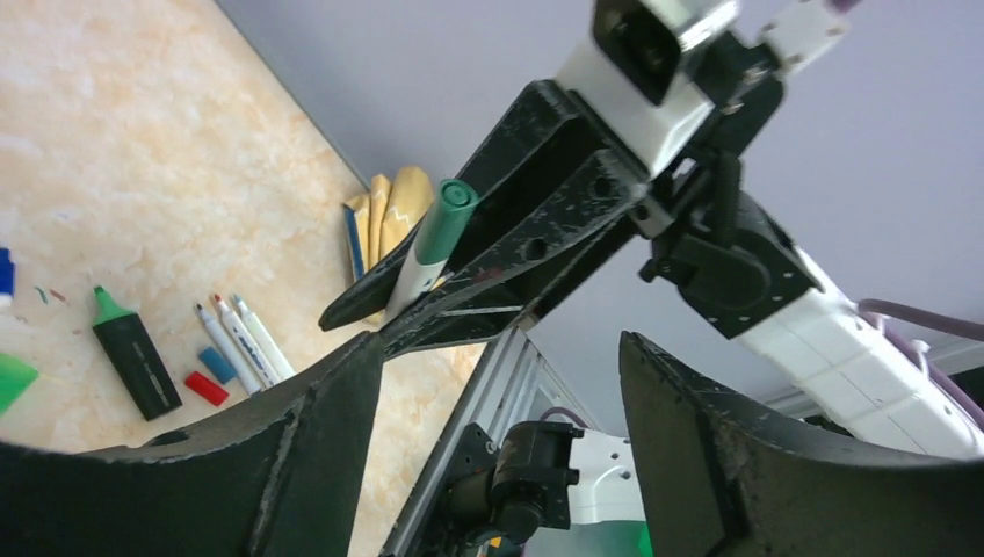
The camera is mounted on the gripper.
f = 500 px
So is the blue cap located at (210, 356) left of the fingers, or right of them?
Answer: Left.
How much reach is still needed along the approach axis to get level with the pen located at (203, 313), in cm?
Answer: 15.1 cm.
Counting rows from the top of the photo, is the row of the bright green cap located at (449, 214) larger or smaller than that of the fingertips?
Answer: Smaller.
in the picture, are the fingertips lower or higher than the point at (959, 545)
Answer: Higher.
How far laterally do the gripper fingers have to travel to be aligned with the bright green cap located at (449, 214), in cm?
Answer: 1.5 cm to the left.
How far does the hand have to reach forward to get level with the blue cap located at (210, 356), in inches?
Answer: 4.7 in.
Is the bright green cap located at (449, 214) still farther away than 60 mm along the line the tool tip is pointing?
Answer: No.
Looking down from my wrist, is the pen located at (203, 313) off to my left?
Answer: Yes.
